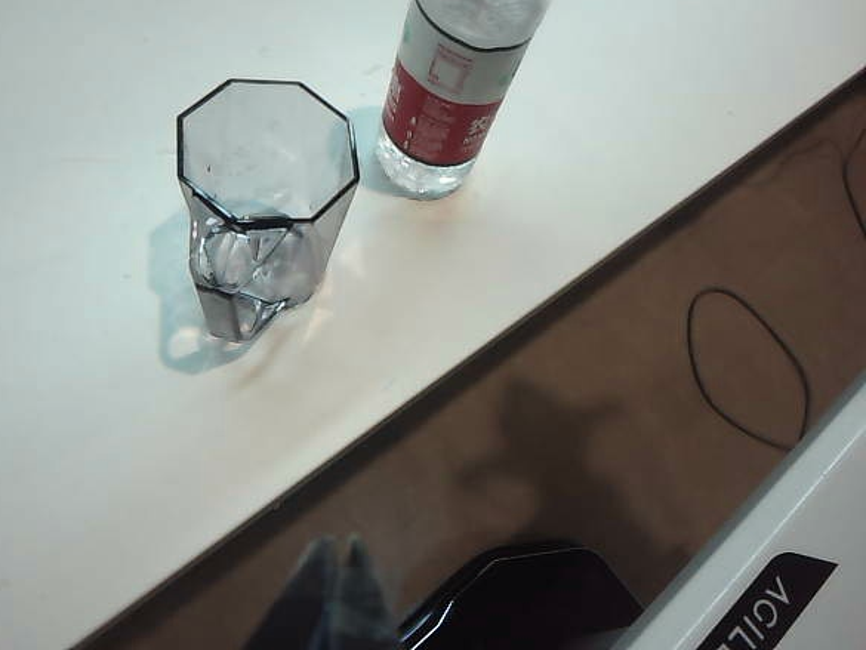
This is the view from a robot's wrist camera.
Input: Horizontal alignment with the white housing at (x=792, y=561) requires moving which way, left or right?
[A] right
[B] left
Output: A
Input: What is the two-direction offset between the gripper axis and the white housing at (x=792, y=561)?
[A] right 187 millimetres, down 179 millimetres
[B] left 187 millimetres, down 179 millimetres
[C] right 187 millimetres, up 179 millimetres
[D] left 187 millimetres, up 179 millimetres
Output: A
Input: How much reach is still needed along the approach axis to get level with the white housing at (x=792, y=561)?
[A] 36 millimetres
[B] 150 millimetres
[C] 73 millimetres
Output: B
